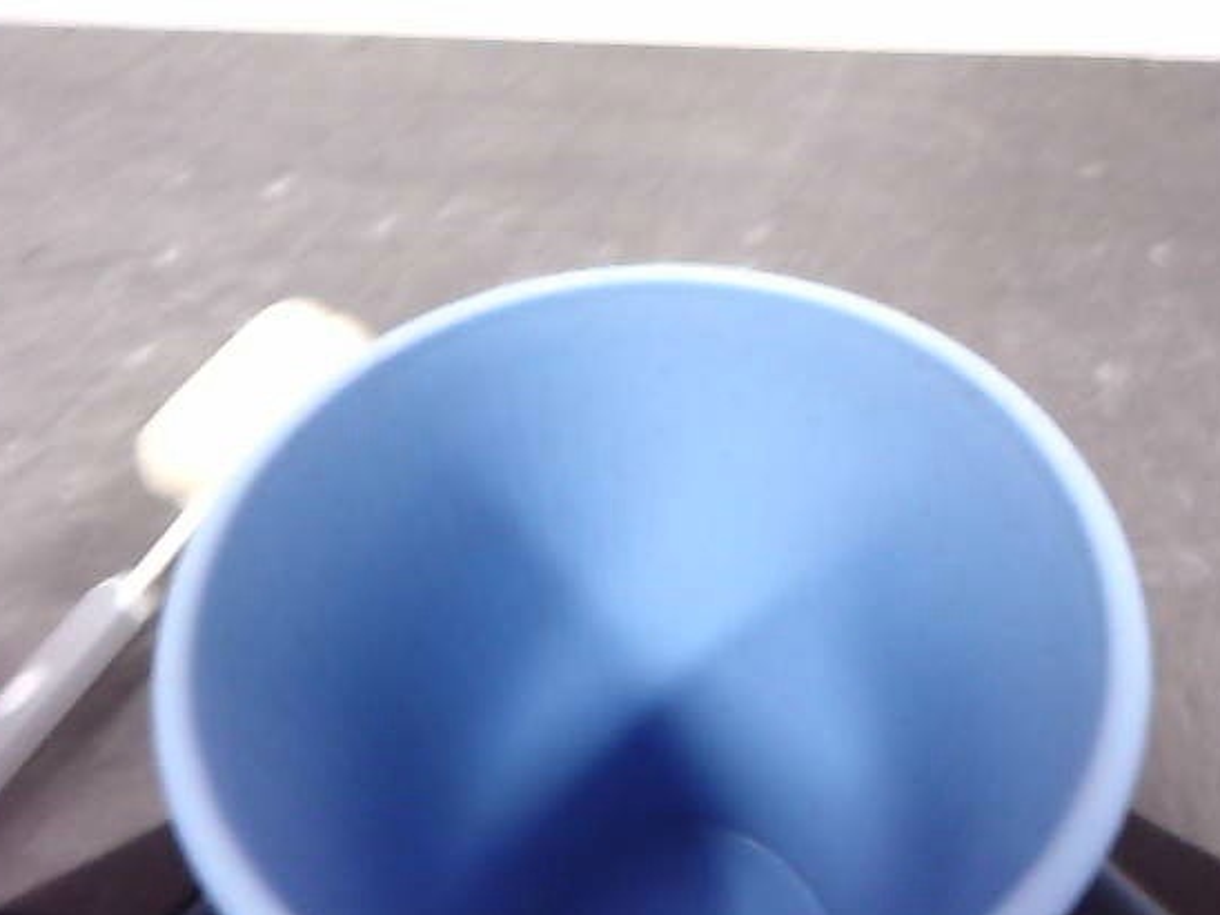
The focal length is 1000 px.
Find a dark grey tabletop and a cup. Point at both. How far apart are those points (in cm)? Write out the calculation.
Dark grey tabletop: pixel (1002, 223), depth ≈ 43.3 cm
Cup: pixel (657, 671), depth ≈ 13.4 cm
Offset across the image ≈ 21.1 cm
Depth offset = 43.3 - 13.4 = 29.9 cm
Straight-line distance = sqrt(offset across the image^2 + depth offset^2) = sqrt(21.1^2 + 29.9^2) = 36.6 cm
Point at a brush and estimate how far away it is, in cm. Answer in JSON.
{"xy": [99, 631], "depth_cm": 28.7}
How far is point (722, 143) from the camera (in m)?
0.510
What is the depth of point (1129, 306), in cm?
38.4
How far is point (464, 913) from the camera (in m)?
0.121
